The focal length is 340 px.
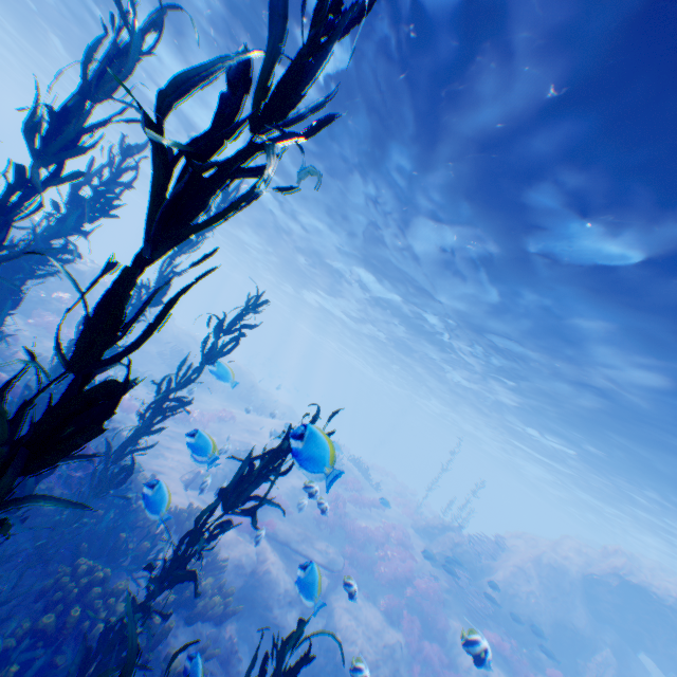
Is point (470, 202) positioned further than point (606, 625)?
No

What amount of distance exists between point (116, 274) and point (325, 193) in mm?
56183

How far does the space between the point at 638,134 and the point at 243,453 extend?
58.0ft

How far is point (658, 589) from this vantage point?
16953mm

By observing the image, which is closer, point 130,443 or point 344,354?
point 130,443

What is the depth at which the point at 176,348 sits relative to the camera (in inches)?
1000

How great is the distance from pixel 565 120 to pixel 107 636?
1034 centimetres

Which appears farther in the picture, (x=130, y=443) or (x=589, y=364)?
(x=589, y=364)

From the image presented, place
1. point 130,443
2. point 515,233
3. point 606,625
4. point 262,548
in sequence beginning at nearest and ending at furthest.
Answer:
point 130,443, point 515,233, point 262,548, point 606,625

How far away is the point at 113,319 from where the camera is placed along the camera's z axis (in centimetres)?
179

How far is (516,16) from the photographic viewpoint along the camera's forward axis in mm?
5422

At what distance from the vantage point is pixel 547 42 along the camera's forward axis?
546cm

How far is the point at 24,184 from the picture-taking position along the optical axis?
12.6ft

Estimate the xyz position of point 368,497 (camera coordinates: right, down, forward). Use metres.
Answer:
(2.10, 11.09, 23.58)

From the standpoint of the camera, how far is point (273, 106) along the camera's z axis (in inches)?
77.5

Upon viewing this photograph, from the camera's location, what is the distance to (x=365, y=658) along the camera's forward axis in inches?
479

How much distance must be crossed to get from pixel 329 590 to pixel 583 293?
1532 cm

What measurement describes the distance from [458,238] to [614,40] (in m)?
6.41

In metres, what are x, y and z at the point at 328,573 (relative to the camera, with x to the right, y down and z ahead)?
(-0.46, 10.74, 15.45)

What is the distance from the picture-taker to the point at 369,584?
53.4 feet

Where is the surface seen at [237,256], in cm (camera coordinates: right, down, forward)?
(-1336, -1084, 4475)

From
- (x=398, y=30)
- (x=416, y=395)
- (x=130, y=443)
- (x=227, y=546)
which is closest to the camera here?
(x=130, y=443)

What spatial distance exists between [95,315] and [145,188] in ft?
179
